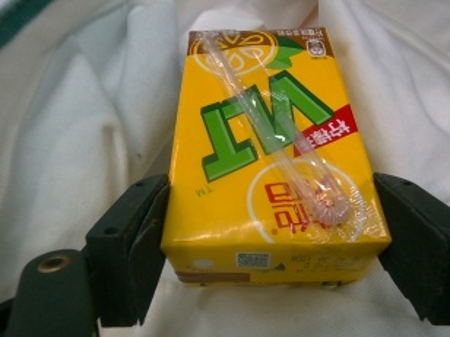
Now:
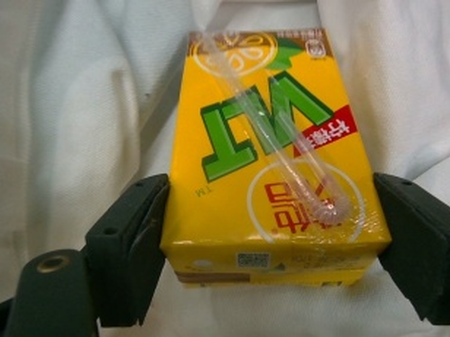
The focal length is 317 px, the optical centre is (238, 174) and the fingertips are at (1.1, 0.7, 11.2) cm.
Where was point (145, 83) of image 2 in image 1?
[136, 141]
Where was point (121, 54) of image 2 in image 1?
[114, 112]
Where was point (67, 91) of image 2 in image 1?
[55, 145]
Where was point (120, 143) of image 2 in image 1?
[106, 199]
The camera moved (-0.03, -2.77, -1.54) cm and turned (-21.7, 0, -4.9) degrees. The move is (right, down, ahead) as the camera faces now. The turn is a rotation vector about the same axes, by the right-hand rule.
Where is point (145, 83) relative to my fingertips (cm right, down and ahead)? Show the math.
In image 1: (136, 141)
Lens distortion: small
Without the rotation = (136, 141) rotated by (21.7, 0, 4.9) degrees = (132, -2)
Shift in y = -2 - 83 = -85 px
Pixels from centre = -2 - 174 = -176 px
Depth = (focal length * move down - pixels from centre * move ahead) / shift = (317 * (-2.77) - (-176) * (-1.54)) / (-85) = (-878.09 - 271.04) / (-85) = -1149.13 / (-85) = 13.5 cm
Right of the camera = (x - centre x) * depth / focal length = (145 - 238) * 13.5 / 317 = -4.0 cm
Down from the camera = (y - centre y) * depth / focal length = (83 - 174) * 13.5 / 317 = -3.9 cm
Offset = (right, down, depth) - fingertips = (-4.0, -3.9, 13.5) - (1.1, 0.7, 11.2) = (-5.1, -4.6, 2.3) cm
Is that point where the fingertips would close? no
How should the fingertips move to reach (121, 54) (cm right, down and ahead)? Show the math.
In image 1: (114, 112)
Lens distortion: small
Without the rotation = (114, 112) rotated by (21.7, 0, 4.9) degrees = (105, -43)
Shift in y = -43 - 54 = -97 px
Pixels from centre = -43 - 174 = -217 px
Depth = (focal length * move down - pixels from centre * move ahead) / shift = (317 * (-2.77) - (-217) * (-1.54)) / (-97) = (-878.09 - 334.18) / (-97) = -1212.27 / (-97) = 12.5 cm
Right of the camera = (x - centre x) * depth / focal length = (121 - 238) * 12.5 / 317 = -4.6 cm
Down from the camera = (y - centre y) * depth / focal length = (54 - 174) * 12.5 / 317 = -4.7 cm
Offset = (right, down, depth) - fingertips = (-4.6, -4.7, 12.5) - (1.1, 0.7, 11.2) = (-5.7, -5.4, 1.3) cm
Is that point where the fingertips would close? no
